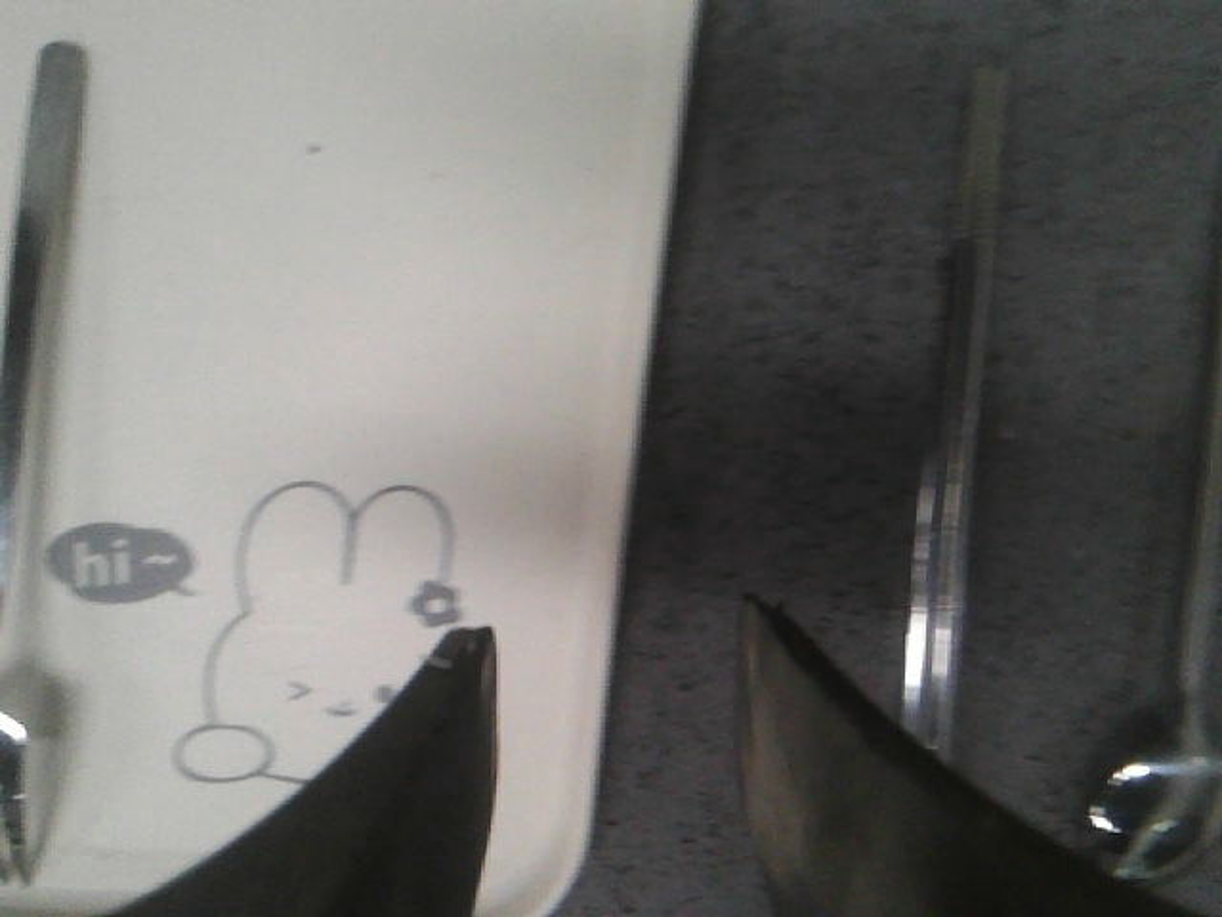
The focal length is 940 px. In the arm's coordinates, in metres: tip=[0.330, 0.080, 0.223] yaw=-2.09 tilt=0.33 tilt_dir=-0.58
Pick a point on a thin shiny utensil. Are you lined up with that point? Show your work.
Thin shiny utensil: at (52, 142)
Where the gripper would land: (616, 559)
Offset right in the image: about -0.122 m
Offset up in the image: about 0.096 m
Image right, in the arm's axes = (cos(yaw), sin(yaw)) = (cos(-2.09), sin(-2.09)) = (-0.496, -0.868)
Image up, in the arm's axes = (-sin(yaw), cos(yaw)) = (0.868, -0.496)
Move = offset right * image right + offset up * image up = -0.122 * (-0.496, -0.868) + 0.096 * (0.868, -0.496) = (0.144, 0.058) m
Goal = tip + move = (0.330, 0.080) + (0.144, 0.058) = (0.474, 0.138) m
Length of the move = sqrt(0.144^2 + 0.058^2) = 0.155 m
Lined up (within 0.02 m)? 0.155 >= 0.02, so no
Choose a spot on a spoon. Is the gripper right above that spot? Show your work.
Spoon: at (1156, 807)
Where the gripper would land: (616, 559)
Offset right in the image: about 0.136 m
Offset up in the image: about -0.069 m
Image right, in the arm's axes = (cos(yaw), sin(yaw)) = (cos(-2.09), sin(-2.09)) = (-0.496, -0.868)
Image up, in the arm's axes = (-sin(yaw), cos(yaw)) = (0.868, -0.496)
Move = offset right * image right + offset up * image up = 0.136 * (-0.496, -0.868) + (-0.069) * (0.868, -0.496) = (-0.127, -0.084) m
Goal = tip + move = (0.330, 0.080) + (-0.127, -0.084) = (0.203, -0.004) m
Length of the move = sqrt((-0.127)^2 + (-0.084)^2) = 0.152 m
Lined up (within 0.02 m)? 0.152 >= 0.02, so no
